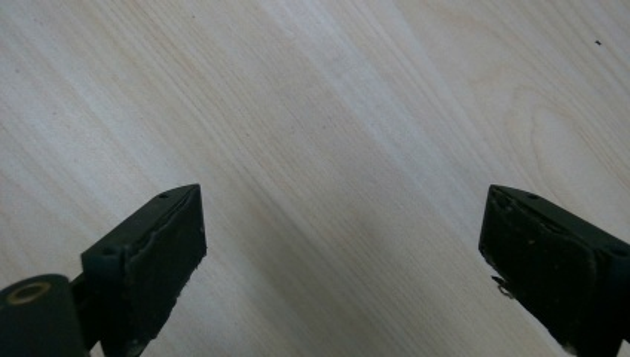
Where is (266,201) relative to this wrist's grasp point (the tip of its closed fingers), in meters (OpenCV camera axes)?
(-0.028, 0.003, 0.019)

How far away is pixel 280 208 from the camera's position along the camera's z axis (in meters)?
0.131

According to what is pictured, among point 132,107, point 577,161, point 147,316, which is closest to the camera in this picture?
point 147,316

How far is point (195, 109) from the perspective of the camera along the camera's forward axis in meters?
0.130

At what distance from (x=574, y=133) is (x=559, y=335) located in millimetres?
122

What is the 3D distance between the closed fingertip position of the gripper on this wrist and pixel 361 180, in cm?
2.7

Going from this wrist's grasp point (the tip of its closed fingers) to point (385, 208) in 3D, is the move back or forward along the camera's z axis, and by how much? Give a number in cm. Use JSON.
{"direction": "forward", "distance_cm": 2.4}

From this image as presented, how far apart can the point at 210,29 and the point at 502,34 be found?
0.432 feet

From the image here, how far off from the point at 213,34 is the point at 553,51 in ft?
0.511

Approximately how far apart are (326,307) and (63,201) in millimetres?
110

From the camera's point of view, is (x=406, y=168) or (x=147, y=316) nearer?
(x=147, y=316)

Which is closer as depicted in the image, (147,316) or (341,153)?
(147,316)

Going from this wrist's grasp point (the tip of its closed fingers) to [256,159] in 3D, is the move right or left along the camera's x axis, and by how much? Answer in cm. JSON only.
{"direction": "left", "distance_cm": 3.2}

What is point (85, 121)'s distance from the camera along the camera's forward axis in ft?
0.411

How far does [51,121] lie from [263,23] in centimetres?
9.2

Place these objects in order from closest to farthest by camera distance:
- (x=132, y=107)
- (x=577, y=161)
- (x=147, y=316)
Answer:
(x=147, y=316) → (x=132, y=107) → (x=577, y=161)

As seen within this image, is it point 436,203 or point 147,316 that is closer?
point 147,316

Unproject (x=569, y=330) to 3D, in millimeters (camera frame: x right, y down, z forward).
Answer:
(50, 30, 63)

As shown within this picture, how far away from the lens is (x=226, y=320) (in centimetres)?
12.6

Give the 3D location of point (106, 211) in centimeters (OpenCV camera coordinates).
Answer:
(-8.0, 1.3, 12.4)

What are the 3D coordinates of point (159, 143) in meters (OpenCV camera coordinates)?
(-0.061, -0.014, 0.128)

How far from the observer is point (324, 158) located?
5.31 inches

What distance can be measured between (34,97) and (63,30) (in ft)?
0.094

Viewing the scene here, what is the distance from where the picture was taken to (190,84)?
131 mm

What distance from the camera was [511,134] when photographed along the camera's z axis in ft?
0.477

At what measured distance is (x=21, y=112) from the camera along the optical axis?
123mm

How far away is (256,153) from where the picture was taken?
0.132 m
